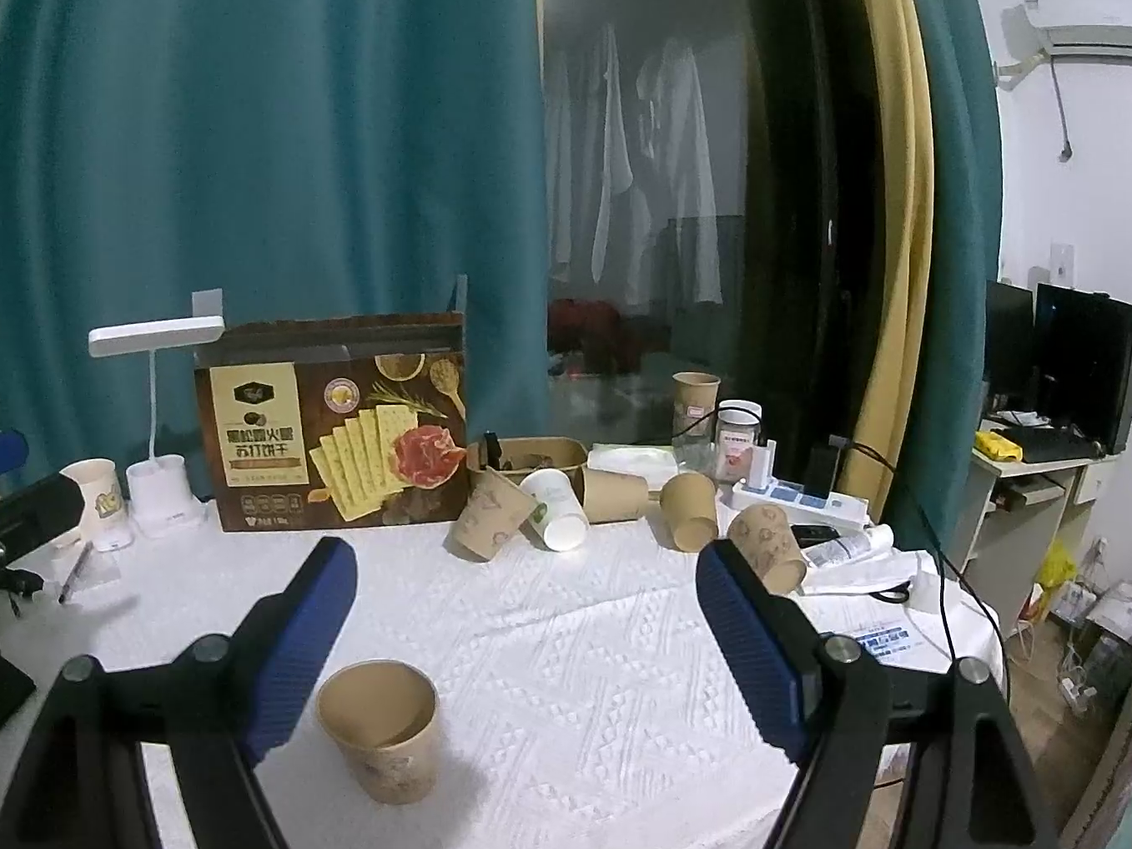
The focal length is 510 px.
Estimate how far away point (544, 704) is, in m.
0.352
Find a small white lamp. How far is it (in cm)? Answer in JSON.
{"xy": [161, 491], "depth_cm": 56.0}
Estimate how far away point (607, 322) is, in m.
1.276
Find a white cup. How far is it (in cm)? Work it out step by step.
Pixel: (559, 521)
Endpoints: (536, 471), (571, 549)
Size in pixels = sqrt((571 - 536)^2 + (549 - 471)^2) = 85 px
Actual size ≈ 10.2 cm
Distance = focal length * actual size / size in pixels = 510 * 10.2 / 85 = 61.2 cm
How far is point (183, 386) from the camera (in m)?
0.627
